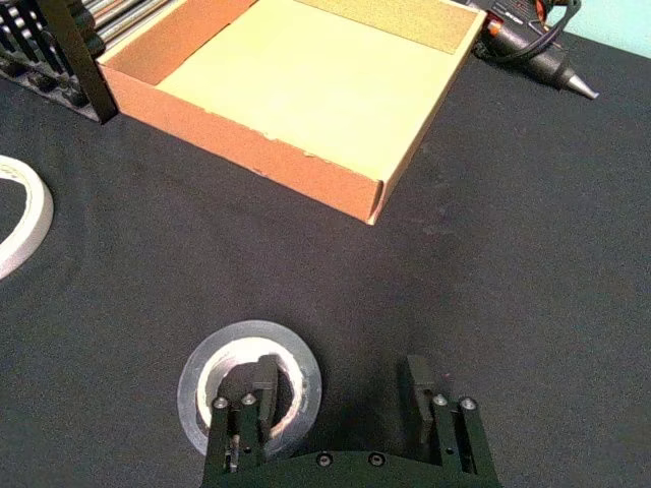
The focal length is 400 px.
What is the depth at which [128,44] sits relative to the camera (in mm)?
263

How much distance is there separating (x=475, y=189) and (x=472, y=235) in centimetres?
3.7

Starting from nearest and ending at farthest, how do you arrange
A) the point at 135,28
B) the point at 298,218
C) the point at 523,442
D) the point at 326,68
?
1. the point at 523,442
2. the point at 298,218
3. the point at 135,28
4. the point at 326,68

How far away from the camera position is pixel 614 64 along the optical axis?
0.34 m

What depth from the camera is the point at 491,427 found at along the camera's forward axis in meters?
0.18

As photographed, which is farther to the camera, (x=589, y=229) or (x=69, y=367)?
(x=589, y=229)

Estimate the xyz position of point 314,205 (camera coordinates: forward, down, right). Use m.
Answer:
(0.247, -0.027, -0.008)

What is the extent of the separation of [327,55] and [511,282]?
9.07 inches

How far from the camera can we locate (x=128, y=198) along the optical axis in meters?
0.24

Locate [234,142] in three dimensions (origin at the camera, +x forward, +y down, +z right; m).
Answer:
(0.244, -0.065, -0.057)

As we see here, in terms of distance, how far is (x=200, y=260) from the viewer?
0.22 meters

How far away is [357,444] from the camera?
17.9 centimetres

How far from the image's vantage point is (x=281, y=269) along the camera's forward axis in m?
0.22

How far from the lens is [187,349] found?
0.20 metres

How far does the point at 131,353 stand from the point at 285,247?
0.313 feet

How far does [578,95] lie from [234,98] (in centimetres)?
27.2

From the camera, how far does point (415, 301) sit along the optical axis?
0.711 ft

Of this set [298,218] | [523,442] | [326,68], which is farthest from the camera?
[326,68]

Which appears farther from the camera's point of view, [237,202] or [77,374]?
[237,202]

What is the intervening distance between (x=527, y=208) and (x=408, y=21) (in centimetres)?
19.4

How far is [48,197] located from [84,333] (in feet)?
0.30

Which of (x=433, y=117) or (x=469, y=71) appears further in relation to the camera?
(x=469, y=71)

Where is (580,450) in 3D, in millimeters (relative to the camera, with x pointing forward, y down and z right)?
(182, 92, 116)
